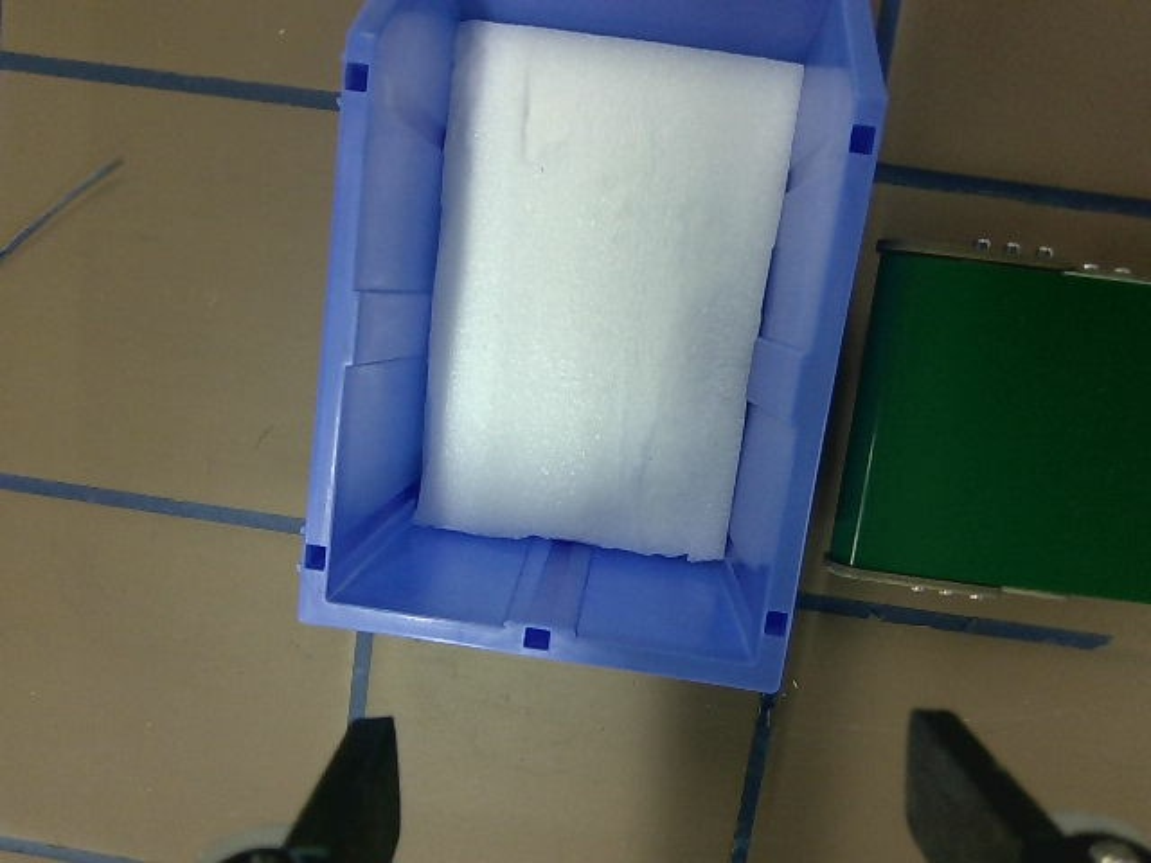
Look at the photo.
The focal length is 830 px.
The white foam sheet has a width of 17 cm.
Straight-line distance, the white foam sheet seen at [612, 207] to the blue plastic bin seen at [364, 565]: 21 cm.
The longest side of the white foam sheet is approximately 25 cm.
